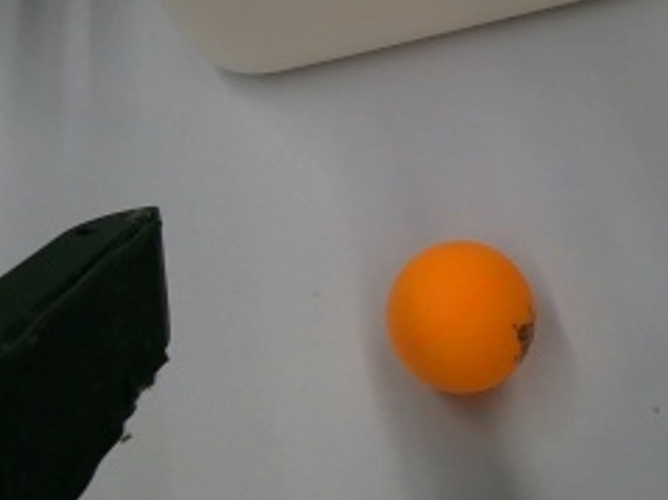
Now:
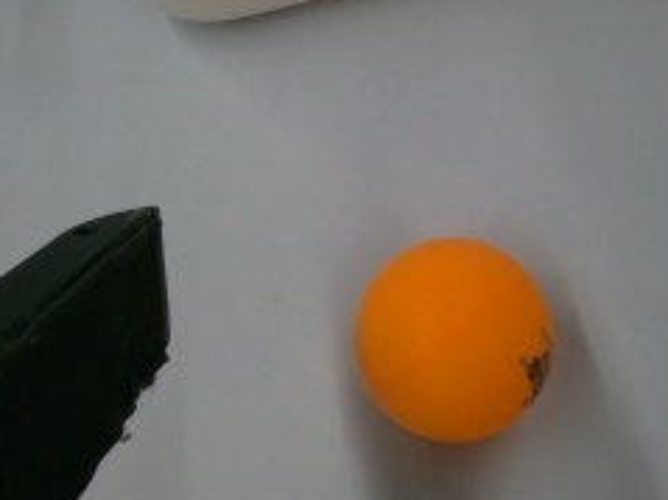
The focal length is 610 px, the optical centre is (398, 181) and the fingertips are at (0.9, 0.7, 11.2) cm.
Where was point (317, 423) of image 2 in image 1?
[351, 388]
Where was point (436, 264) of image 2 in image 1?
[448, 258]
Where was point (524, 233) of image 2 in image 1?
[513, 241]
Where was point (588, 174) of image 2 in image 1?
[567, 193]
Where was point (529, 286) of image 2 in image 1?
[519, 275]
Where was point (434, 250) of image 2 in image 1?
[446, 248]
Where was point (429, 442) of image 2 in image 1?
[443, 394]
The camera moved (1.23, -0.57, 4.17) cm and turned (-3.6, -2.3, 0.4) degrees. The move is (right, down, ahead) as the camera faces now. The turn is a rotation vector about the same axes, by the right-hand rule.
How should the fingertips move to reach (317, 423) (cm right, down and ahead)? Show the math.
Same point in image 1: (351, 388)
Lens distortion: small
With the camera's turn undone = (351, 388) rotated by (3.6, 2.3, -0.4) degrees = (378, 346)
Disparity in y = 346 - 423 = -77 px
Pixels from centre = 346 - 181 = 165 px
Depth = (focal length * move down - pixels from centre * move ahead) / disparity = (610 * (-0.57) - 165 * 4.17) / (-77) = (-347.7 - 688.05) / (-77) = -1035.75 / (-77) = 13.5 cm
Right of the camera = (x - centre x) * depth / focal length = (317 - 398) * 13.5 / 610 = -1.8 cm
Down from the camera = (y - centre y) * depth / focal length = (423 - 181) * 13.5 / 610 = 5.4 cm
Offset = (right, down, depth) - fingertips = (-1.8, 5.4, 13.5) - (0.9, 0.7, 11.2) = (-2.7, 4.7, 2.3) cm
Would closing now pinch that exact spot? no
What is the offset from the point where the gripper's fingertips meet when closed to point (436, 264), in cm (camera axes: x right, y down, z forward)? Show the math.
Same point in image 1: (448, 258)
Lens distortion: small
With the camera's turn undone = (448, 258) rotated by (3.6, 2.3, -0.4) degrees = (473, 219)
Disparity in y = 219 - 264 = -45 px
Pixels from centre = 219 - 181 = 38 px
Depth = (focal length * move down - pixels from centre * move ahead) / disparity = (610 * (-0.57) - 38 * 4.17) / (-45) = (-347.7 - 158.46) / (-45) = -506.16 / (-45) = 11.2 cm
Right of the camera = (x - centre x) * depth / focal length = (436 - 398) * 11.2 / 610 = 0.7 cm
Down from the camera = (y - centre y) * depth / focal length = (264 - 181) * 11.2 / 610 = 1.5 cm
Offset = (right, down, depth) - fingertips = (0.7, 1.5, 11.2) - (0.9, 0.7, 11.2) = (-0.2, 0.8, 0.0) cm
Would closing now pinch that exact spot? yes
